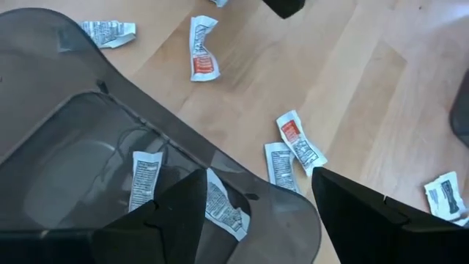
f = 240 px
To drag the red-printed packet at (308, 154) toward the middle of the image, which side of it do you hold, right or left?
A) left
B) right
-> A) left
In image terms, which way, right or left, should the gripper shift to go from the red-printed packet at (308, 154) over to the small white packet at (204, 65)?
A) left
B) right
-> A) left
Treated as a south-up map, would the red-printed packet at (308, 154) lie to the south of the small white packet at (204, 65)?
A) no
B) yes
-> A) no
If the image is read out row by row starting from the top, is the small white packet at (204, 65) reached after the red-printed packet at (308, 154)?
A) yes
B) no
-> B) no
